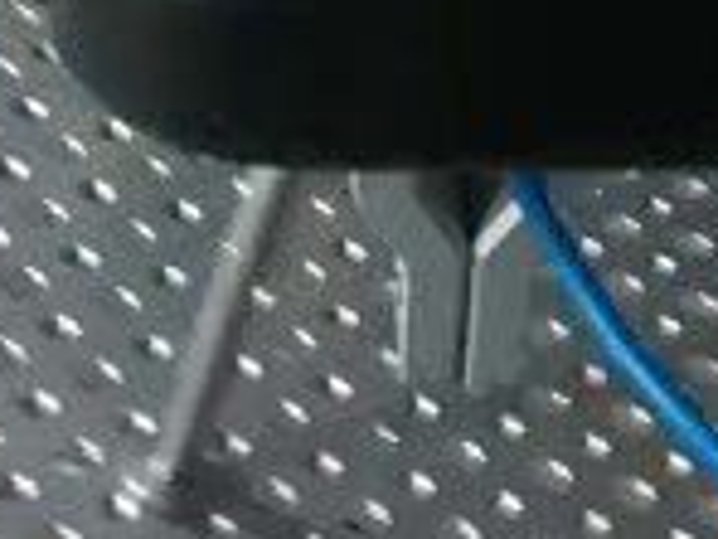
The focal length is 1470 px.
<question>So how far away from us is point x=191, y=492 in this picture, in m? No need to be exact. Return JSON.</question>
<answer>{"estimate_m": 0.29}</answer>
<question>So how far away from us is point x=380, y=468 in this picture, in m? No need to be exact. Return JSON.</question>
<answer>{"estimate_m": 0.31}</answer>
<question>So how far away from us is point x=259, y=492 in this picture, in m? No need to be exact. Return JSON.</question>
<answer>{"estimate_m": 0.30}</answer>
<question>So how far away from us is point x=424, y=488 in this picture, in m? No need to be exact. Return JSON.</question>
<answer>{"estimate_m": 0.31}</answer>
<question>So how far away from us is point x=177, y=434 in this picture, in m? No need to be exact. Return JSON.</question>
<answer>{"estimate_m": 0.28}</answer>
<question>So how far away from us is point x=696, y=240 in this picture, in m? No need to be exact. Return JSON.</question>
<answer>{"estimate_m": 0.38}</answer>
